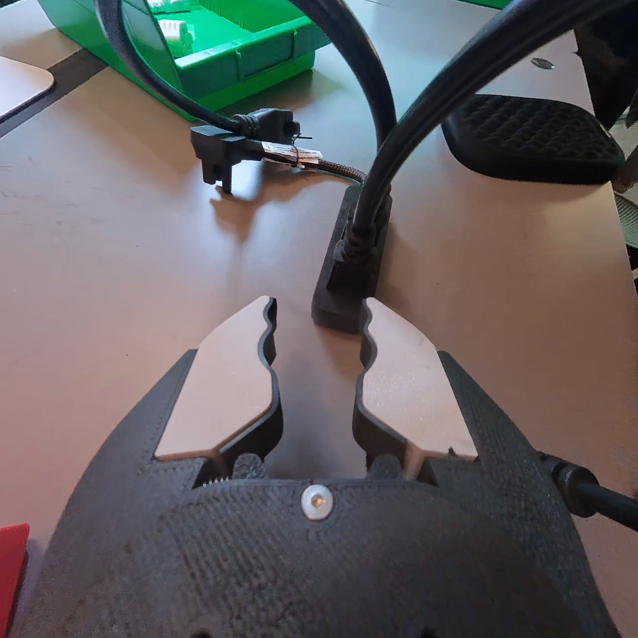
[INFO] the green bin seen at <248, 62> vs the worktop seen at <103, 276> closest: the worktop
[INFO] the point at <442, 432> z-depth: 0.067 metres
[INFO] est. distance the worktop seen at <103, 276> to the point at <100, 400>: 0.088 metres
[INFO] straight-line distance the point at <546, 344> to the green bin seen at <248, 62>: 0.358 metres
